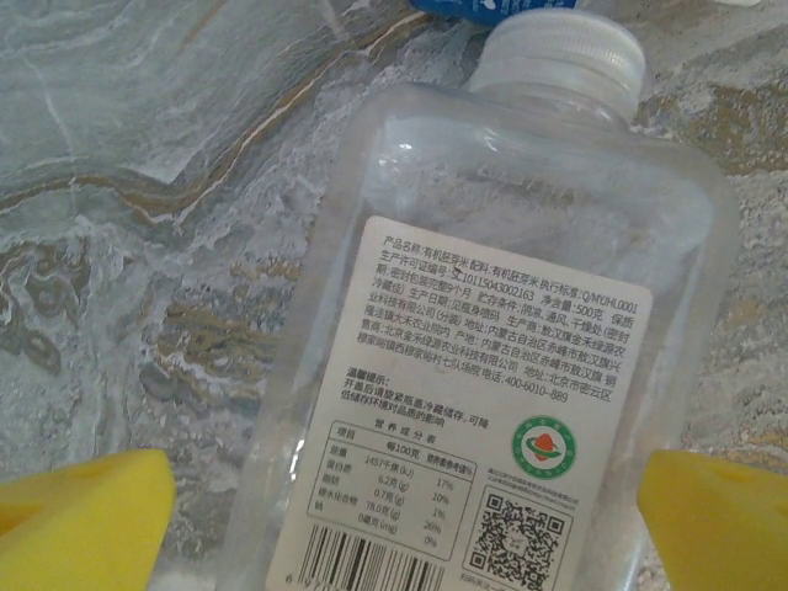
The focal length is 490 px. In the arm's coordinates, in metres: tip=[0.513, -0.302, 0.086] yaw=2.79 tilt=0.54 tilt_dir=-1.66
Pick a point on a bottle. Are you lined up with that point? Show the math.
Bottle: pixel (510, 289)
Spot straight below the gripper: (412, 468)
Offset right in the image: about 0.021 m
Offset up in the image: about 0.036 m
Image right, in the arm's axes = (cos(yaw), sin(yaw)) = (cos(2.79), sin(2.79)) = (-0.939, 0.344)
Image up, in the arm's axes = (-sin(yaw), cos(yaw)) = (-0.344, -0.939)
Move = offset right * image right + offset up * image up = 0.021 * (-0.939, 0.344) + 0.036 * (-0.344, -0.939) = (-0.032, -0.027) m
Target = tip + move = (0.513, -0.302) + (-0.032, -0.027) = (0.481, -0.329) m
Length of the move = sqrt((-0.032)^2 + (-0.027)^2) = 0.042 m
Lined up (within 0.02 m)? 0.042 >= 0.02, so no
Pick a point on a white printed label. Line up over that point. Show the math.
White printed label: pixel (483, 362)
Spot straight below the gripper: (412, 468)
Offset right in the image: about 0.015 m
Offset up in the image: about 0.022 m
Image right, in the arm's axes = (cos(yaw), sin(yaw)) = (cos(2.79), sin(2.79)) = (-0.939, 0.344)
Image up, in the arm's axes = (-sin(yaw), cos(yaw)) = (-0.344, -0.939)
Move = offset right * image right + offset up * image up = 0.015 * (-0.939, 0.344) + 0.022 * (-0.344, -0.939) = (-0.022, -0.015) m
Target = tip + move = (0.513, -0.302) + (-0.022, -0.015) = (0.491, -0.317) m
Length of the move = sqrt((-0.022)^2 + (-0.015)^2) = 0.027 m
Already lined up (within 0.02 m)? 0.027 >= 0.02, so no
